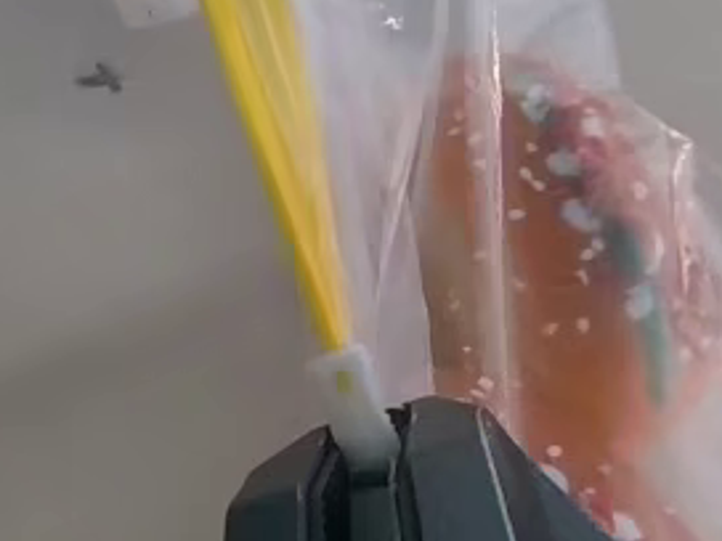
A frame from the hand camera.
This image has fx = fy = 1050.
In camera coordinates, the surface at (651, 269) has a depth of 5.8 in.
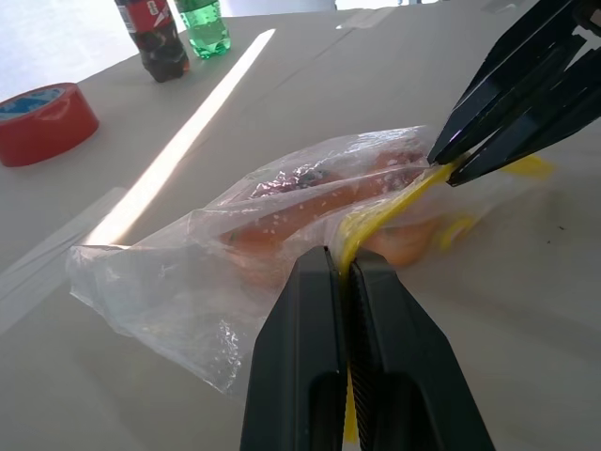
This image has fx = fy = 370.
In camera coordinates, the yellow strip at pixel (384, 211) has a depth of 4.1 in.
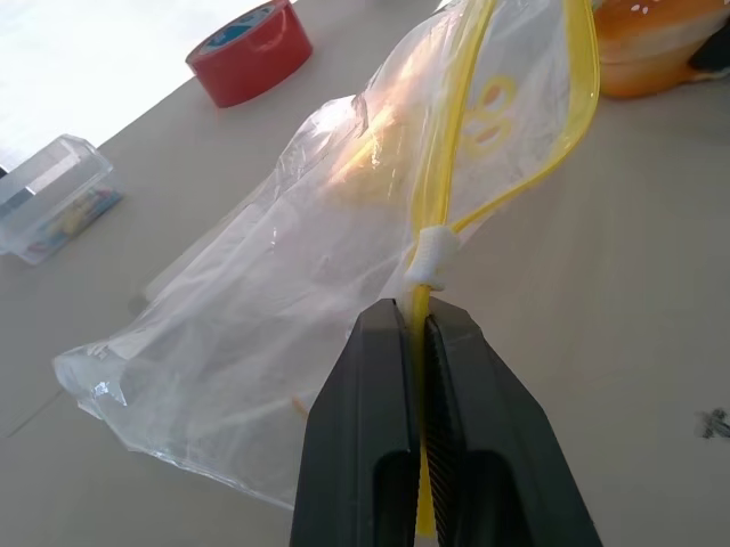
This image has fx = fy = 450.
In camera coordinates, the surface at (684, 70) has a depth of 7.6 in.
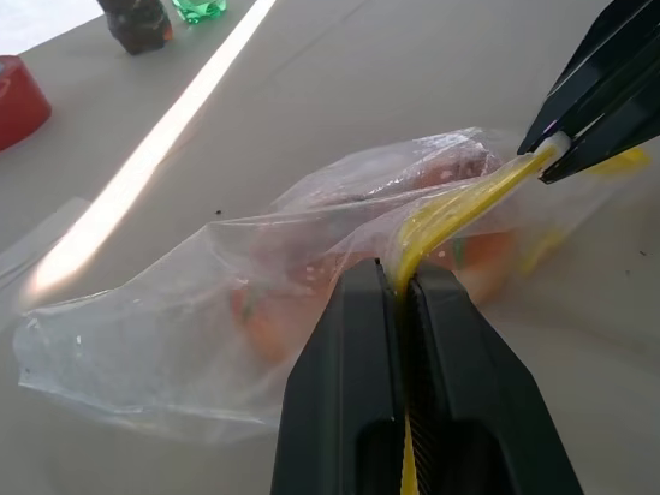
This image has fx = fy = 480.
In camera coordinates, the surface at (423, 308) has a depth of 2.9 in.
